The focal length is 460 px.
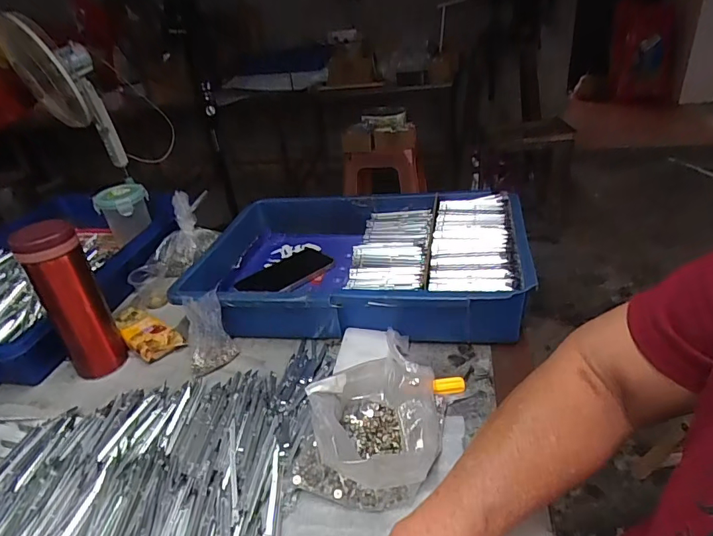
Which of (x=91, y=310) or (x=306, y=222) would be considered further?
(x=306, y=222)

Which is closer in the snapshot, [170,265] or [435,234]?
[435,234]

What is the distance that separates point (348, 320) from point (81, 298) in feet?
0.974

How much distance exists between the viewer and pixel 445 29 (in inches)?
63.37

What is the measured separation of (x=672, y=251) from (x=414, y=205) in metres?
1.422

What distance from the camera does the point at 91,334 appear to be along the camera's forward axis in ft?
1.755

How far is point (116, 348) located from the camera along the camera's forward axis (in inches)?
22.28

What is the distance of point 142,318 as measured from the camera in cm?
59.5

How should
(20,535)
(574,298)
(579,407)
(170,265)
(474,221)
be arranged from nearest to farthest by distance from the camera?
(579,407) < (20,535) < (474,221) < (170,265) < (574,298)

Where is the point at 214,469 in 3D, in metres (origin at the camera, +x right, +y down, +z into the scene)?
(-0.121, 0.171, 0.394)

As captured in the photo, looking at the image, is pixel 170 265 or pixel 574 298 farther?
pixel 574 298

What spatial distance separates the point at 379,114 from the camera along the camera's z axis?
166.8 cm

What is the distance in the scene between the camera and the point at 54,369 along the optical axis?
549 mm

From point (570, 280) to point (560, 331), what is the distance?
224 millimetres

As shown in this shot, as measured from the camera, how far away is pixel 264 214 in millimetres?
757

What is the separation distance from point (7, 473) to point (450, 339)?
1.475 feet

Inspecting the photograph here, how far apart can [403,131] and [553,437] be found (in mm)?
1354

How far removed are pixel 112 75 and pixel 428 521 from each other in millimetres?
1881

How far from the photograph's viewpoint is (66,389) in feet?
1.764

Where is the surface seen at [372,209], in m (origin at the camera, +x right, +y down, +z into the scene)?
(0.024, -0.092, 0.725)

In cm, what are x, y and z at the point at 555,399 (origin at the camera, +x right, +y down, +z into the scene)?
(13.4, 8.9, 31.3)

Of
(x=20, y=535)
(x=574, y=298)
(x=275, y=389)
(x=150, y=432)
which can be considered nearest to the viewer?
(x=20, y=535)

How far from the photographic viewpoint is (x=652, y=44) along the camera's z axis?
6.610 feet
